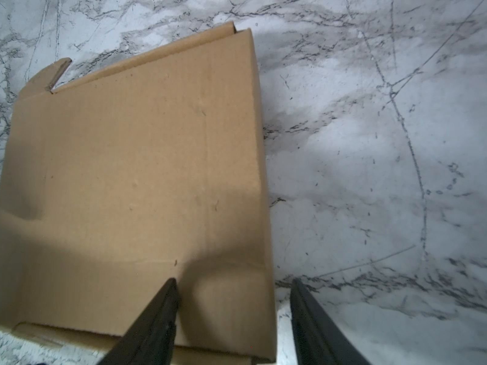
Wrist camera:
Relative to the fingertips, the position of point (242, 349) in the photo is lower.
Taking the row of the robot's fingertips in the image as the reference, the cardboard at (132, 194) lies above it.
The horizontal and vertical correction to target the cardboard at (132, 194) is 2.4 inches to the left and 1.1 inches up.
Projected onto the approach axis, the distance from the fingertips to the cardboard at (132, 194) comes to 1.5 inches.
